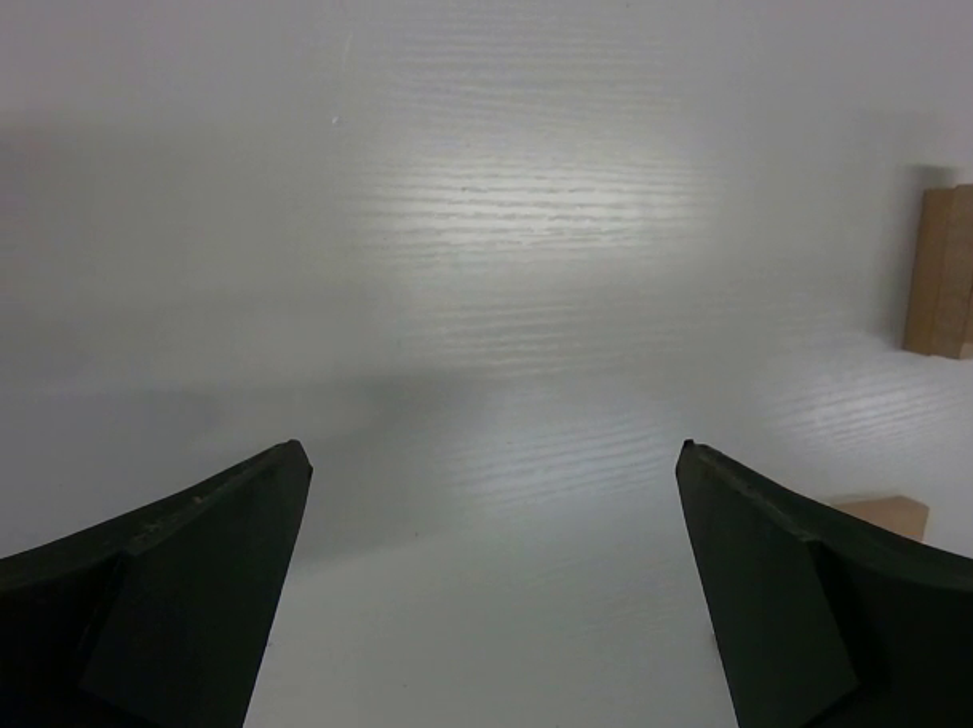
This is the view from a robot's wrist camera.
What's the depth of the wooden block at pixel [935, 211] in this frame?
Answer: 0.275m
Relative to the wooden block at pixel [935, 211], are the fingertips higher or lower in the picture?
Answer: lower
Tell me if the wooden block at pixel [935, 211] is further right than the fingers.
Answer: yep
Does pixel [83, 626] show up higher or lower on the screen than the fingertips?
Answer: lower
